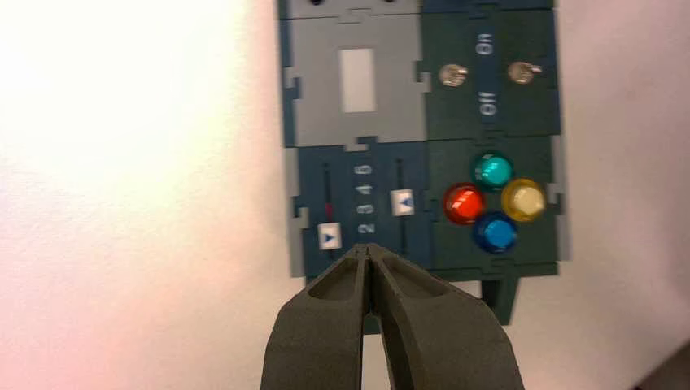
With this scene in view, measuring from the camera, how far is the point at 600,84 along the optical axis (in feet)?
1.19

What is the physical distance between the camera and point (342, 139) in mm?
271

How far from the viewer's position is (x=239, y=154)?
0.35m

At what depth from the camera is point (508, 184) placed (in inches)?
10.70

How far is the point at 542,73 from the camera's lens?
274mm

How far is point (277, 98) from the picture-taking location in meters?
0.36

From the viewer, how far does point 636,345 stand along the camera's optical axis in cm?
36.5

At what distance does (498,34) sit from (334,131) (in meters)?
0.15

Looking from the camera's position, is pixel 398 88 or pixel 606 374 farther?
pixel 606 374

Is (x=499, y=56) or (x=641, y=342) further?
(x=641, y=342)

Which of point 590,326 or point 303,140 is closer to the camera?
point 303,140

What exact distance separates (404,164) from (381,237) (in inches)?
2.33

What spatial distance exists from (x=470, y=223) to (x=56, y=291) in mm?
404

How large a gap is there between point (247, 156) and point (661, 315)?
46.0 centimetres

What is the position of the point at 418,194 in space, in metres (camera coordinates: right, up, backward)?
(0.057, 0.001, -0.272)

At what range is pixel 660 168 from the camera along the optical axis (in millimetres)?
363

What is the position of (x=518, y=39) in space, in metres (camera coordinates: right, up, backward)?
(0.136, 0.123, -0.273)

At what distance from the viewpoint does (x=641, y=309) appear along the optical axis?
365mm

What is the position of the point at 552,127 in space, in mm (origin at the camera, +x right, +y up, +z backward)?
(163, 54, -274)

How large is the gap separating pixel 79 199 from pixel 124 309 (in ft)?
0.40

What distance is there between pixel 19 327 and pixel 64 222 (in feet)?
0.38
